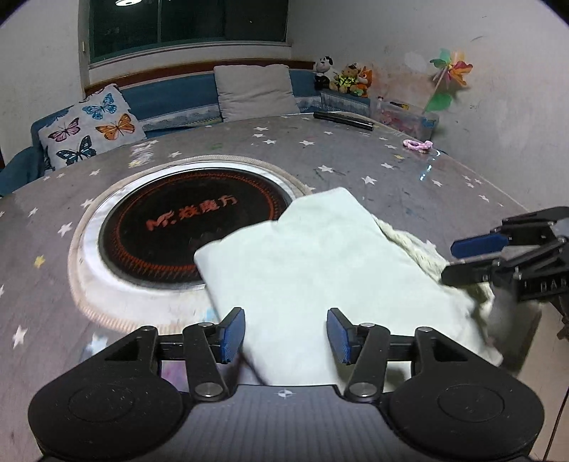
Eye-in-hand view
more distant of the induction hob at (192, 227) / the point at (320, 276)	the induction hob at (192, 227)
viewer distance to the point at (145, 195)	323mm
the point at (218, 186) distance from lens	346mm
